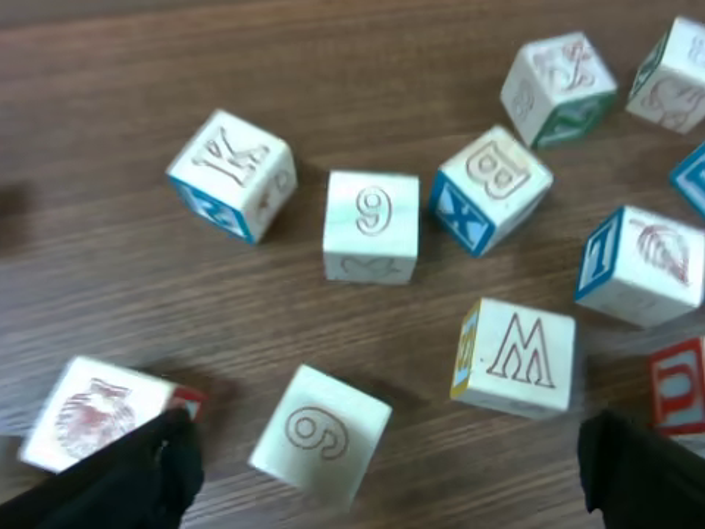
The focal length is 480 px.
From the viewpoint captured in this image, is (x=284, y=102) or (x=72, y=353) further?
(x=284, y=102)

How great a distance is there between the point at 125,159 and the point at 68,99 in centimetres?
4.1

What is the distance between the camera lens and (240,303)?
0.18 meters

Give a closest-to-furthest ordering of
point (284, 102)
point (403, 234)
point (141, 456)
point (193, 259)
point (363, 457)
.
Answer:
point (141, 456), point (363, 457), point (403, 234), point (193, 259), point (284, 102)

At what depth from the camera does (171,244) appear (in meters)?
0.18

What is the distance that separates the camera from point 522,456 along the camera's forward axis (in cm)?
15.5

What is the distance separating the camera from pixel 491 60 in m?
0.22

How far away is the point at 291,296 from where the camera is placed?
177 mm

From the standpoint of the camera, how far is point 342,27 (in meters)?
0.23

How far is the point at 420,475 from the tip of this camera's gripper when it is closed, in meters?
0.07

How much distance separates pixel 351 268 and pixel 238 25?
13.9 cm

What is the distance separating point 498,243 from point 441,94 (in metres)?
0.07

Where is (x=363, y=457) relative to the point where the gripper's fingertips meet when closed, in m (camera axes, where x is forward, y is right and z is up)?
(0.034, -0.005, -0.018)

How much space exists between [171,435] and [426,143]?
15.4 cm

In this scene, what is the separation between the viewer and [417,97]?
0.691 feet

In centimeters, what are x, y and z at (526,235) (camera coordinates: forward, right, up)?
(18.5, 7.0, 1.1)

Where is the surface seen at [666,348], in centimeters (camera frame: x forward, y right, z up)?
(15.6, 11.0, -3.0)

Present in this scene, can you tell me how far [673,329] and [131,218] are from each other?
0.694 feet

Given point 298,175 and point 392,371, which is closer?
point 392,371

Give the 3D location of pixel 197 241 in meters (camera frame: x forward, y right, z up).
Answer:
(0.186, -0.058, 0.009)

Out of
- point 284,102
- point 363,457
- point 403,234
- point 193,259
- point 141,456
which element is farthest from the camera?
point 284,102

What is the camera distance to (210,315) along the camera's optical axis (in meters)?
0.17

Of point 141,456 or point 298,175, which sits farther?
point 298,175

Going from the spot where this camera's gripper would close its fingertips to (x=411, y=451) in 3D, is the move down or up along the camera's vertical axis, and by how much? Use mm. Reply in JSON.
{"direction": "down", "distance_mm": 28}

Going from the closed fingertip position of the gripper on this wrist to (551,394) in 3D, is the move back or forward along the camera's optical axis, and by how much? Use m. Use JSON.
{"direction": "forward", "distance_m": 0.039}

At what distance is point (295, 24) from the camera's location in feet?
0.75

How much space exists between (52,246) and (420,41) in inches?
6.98
